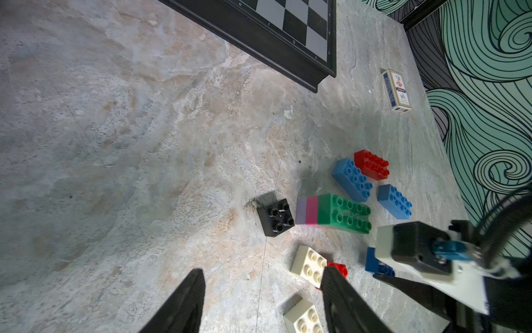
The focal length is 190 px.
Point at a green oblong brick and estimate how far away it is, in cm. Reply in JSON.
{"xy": [343, 213], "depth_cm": 20.7}
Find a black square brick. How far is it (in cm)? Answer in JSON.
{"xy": [276, 217], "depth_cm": 20.7}
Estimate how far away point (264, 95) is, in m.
0.262
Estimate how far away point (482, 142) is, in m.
0.531
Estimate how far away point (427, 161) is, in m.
0.464
